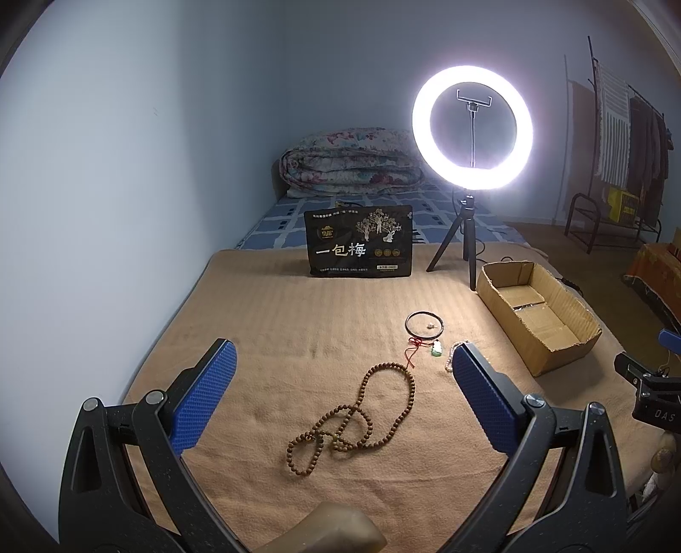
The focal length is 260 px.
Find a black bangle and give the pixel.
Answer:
(424, 326)

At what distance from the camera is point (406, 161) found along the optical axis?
1.160 meters

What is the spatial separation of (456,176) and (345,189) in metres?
0.825

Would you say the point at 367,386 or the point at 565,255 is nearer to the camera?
the point at 367,386

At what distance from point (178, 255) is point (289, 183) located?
0.797 metres

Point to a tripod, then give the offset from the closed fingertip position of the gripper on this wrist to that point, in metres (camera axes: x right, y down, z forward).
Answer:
(471, 128), offset (0.258, -0.311, 0.287)

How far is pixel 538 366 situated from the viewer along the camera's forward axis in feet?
0.978

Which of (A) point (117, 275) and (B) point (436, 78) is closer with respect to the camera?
(A) point (117, 275)

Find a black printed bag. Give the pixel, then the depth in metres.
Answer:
(360, 243), 0.580 metres

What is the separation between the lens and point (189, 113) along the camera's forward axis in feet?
1.648

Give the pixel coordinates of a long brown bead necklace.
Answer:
(362, 421)

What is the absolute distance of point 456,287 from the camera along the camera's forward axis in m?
0.543

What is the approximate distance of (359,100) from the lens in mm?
1372

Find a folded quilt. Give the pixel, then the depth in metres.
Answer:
[353,164], 1.188 metres

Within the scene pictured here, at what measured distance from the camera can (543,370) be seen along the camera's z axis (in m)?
0.295

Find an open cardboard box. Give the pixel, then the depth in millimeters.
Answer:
[536,315], 420 millimeters

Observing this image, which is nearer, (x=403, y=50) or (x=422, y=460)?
(x=422, y=460)

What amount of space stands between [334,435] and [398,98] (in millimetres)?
1696

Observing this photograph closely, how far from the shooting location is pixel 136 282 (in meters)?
0.387

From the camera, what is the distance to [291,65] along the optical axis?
125.0cm

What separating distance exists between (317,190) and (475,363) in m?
1.236

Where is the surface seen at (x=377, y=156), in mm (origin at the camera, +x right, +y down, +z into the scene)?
(173, -531, 1160)

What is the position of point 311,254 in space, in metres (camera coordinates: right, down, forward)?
(-0.066, -0.030, 0.588)
